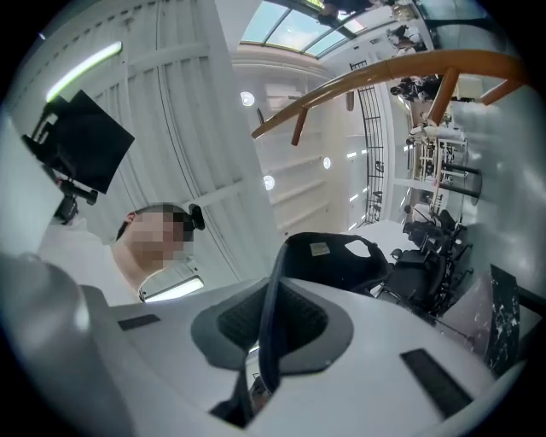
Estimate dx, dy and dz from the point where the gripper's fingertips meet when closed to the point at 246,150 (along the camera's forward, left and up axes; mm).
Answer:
(1351, 311, 839)

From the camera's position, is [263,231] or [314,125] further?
[314,125]

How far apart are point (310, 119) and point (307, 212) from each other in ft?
15.761

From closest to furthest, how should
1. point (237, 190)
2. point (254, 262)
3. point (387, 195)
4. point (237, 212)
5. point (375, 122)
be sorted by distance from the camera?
point (237, 190) → point (237, 212) → point (254, 262) → point (375, 122) → point (387, 195)

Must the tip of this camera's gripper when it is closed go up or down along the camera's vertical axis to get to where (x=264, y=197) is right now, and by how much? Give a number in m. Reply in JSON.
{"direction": "up", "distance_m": 0.295}

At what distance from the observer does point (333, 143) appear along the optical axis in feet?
19.444

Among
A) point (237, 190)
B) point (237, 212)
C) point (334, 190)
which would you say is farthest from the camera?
point (334, 190)

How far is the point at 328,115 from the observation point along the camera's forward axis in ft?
17.244

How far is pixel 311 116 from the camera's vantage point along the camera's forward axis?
5182 mm

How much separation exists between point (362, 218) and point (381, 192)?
7.686ft

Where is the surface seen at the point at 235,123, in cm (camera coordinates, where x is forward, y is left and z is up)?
(131.0, 44.1, 109.1)

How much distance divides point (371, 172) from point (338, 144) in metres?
2.207

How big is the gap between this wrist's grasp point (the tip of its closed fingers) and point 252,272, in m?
2.453

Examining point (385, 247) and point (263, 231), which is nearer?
point (263, 231)

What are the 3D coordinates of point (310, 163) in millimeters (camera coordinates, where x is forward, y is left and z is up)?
(6211, -1895, 2653)

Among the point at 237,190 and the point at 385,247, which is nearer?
the point at 237,190

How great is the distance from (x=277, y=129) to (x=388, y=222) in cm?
559.9

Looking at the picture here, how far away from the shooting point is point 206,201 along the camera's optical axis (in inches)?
56.78

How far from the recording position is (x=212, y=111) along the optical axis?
1284mm

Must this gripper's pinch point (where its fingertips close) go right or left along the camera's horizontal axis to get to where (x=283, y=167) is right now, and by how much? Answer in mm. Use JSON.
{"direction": "right", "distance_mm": 476}

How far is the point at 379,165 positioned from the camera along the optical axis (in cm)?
469.5

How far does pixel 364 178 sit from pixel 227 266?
726.9 cm

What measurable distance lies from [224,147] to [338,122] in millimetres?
6510

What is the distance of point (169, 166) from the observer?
1252mm

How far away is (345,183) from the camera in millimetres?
6735

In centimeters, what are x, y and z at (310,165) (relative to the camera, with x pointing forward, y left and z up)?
(627.0, -195.4, 258.6)

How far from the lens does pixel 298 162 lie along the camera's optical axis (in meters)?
5.803
